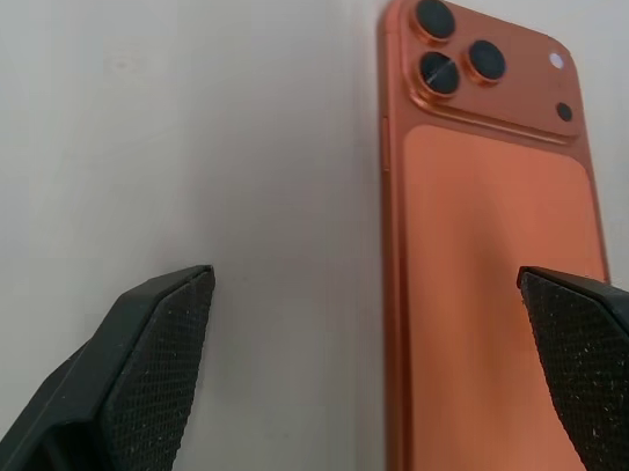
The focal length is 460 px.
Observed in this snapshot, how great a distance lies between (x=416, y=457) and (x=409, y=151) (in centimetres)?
7.6

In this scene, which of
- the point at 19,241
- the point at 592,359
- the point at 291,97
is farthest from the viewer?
the point at 291,97

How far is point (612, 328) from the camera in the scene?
68 millimetres

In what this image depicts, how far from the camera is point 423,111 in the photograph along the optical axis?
0.420 feet

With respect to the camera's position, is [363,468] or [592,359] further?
[363,468]

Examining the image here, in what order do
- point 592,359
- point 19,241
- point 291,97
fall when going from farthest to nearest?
point 291,97, point 19,241, point 592,359

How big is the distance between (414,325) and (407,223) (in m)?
0.026

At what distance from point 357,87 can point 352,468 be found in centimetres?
10.1

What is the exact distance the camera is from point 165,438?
0.073 metres

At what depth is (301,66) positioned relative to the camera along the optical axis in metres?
0.128

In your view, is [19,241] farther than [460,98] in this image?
No

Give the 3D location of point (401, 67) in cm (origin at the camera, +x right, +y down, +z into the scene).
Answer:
(2.5, -4.8, 12.9)

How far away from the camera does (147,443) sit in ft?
0.218

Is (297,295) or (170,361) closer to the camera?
(170,361)

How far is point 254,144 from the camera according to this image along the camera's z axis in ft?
0.381

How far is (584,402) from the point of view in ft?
0.244

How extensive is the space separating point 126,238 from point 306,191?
4.4cm

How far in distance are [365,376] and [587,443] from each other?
0.049 meters

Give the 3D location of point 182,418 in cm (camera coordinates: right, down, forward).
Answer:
(-2.3, 3.2, 8.0)

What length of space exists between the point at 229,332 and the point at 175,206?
31 millimetres

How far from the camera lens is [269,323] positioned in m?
0.106

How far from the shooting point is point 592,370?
0.237 ft

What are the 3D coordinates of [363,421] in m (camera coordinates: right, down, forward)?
(0.011, 0.044, 0.106)
